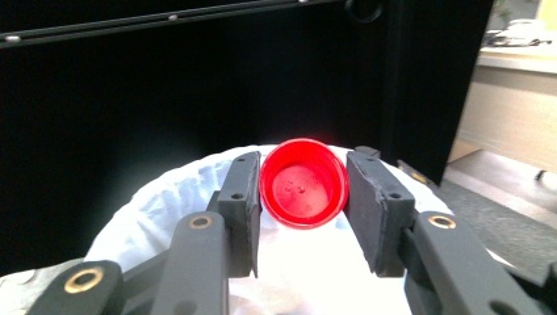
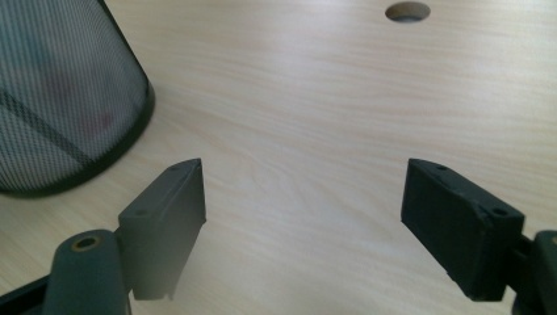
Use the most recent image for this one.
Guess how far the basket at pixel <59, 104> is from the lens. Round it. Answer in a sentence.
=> Its depth is about 0.2 metres.
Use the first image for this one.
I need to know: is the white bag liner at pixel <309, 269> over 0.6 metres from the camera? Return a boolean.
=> false
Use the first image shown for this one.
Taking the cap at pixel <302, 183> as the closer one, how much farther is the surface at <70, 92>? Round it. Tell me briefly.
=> By about 0.9 metres.
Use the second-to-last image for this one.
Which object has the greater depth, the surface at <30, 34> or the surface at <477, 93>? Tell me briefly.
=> Farther: the surface at <477, 93>
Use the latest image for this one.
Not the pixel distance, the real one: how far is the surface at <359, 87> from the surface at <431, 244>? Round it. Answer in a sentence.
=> It comes to 0.2 metres.
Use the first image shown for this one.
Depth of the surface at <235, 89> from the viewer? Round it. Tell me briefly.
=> Approximately 1.2 metres.
